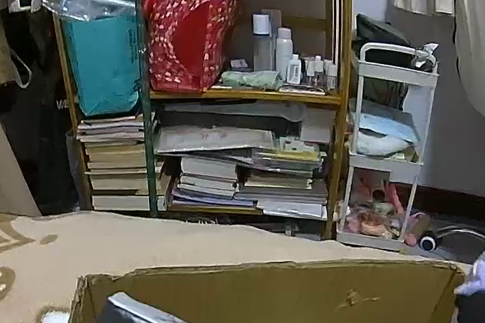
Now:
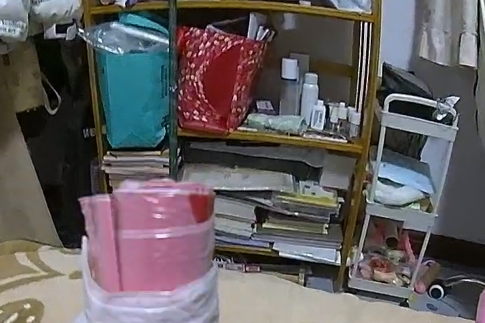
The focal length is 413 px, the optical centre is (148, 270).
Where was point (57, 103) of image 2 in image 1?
[28, 77]
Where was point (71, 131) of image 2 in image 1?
[44, 105]
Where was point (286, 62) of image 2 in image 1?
[257, 18]
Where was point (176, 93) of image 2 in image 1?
[146, 55]
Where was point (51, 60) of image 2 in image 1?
[19, 35]
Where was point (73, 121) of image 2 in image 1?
[45, 95]
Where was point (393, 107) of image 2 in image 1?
[369, 56]
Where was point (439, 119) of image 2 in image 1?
[419, 66]
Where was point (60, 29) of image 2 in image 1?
[24, 1]
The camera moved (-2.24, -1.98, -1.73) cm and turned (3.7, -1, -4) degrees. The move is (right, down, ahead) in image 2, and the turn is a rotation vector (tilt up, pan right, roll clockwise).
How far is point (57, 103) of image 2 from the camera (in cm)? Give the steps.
In image 1: (28, 77)
Lens distortion: too large to triangulate
Depth by eye ≈ 106.2 cm
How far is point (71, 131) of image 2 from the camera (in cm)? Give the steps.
In image 1: (44, 105)
Lens distortion: too large to triangulate
Depth by eye ≈ 110.7 cm
